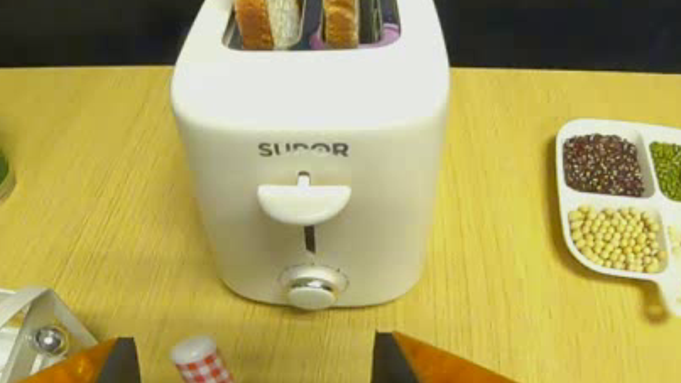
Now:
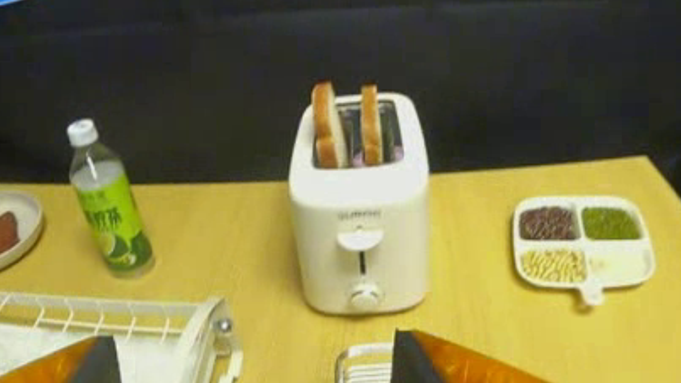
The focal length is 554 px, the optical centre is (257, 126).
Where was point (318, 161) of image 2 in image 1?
[238, 34]
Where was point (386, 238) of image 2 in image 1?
[357, 196]
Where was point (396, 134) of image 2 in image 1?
out of view
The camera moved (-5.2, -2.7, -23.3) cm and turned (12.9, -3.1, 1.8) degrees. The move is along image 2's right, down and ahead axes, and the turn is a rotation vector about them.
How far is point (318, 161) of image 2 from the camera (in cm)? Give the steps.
Match in image 1: (238, 34)
Lens distortion: too large to triangulate
Depth by eye ≈ 51.1 cm
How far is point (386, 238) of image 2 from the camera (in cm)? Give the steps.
Match in image 1: (357, 196)
Lens distortion: too large to triangulate
Depth by eye ≈ 44.3 cm
